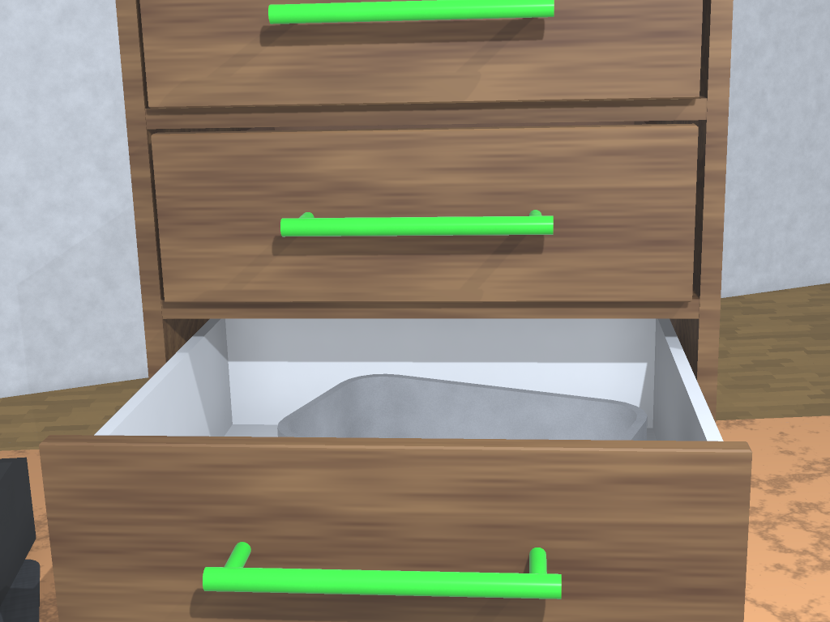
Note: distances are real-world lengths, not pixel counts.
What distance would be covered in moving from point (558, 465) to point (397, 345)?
33.0 cm

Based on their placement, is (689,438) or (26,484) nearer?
(689,438)

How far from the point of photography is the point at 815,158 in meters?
4.995

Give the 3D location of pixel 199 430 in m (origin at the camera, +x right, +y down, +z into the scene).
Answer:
(-0.145, 0.081, 0.792)

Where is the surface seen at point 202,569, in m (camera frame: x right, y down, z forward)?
(-0.102, 0.125, 0.565)

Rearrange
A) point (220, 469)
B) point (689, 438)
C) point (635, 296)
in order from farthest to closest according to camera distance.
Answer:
1. point (635, 296)
2. point (689, 438)
3. point (220, 469)

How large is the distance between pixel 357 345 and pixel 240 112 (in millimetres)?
208

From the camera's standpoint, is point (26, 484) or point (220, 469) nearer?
point (220, 469)

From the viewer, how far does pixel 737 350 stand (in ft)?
13.918

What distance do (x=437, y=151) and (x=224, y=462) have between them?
0.252 meters

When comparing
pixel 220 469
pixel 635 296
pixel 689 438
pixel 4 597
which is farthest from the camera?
pixel 4 597

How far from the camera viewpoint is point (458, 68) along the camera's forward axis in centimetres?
69.4

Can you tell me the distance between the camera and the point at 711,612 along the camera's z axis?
54.6cm

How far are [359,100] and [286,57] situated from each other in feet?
0.166

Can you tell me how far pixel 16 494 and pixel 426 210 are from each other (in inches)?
18.21

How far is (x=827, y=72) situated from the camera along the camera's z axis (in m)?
4.918

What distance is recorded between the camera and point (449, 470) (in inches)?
21.24

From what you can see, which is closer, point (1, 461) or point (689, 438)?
point (689, 438)

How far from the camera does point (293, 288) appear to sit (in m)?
0.738

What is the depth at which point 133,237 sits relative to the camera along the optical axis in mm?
3978

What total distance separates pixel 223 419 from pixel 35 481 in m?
0.378

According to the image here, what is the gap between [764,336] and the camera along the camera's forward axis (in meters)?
4.403

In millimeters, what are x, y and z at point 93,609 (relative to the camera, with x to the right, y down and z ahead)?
(-158, 147, 576)
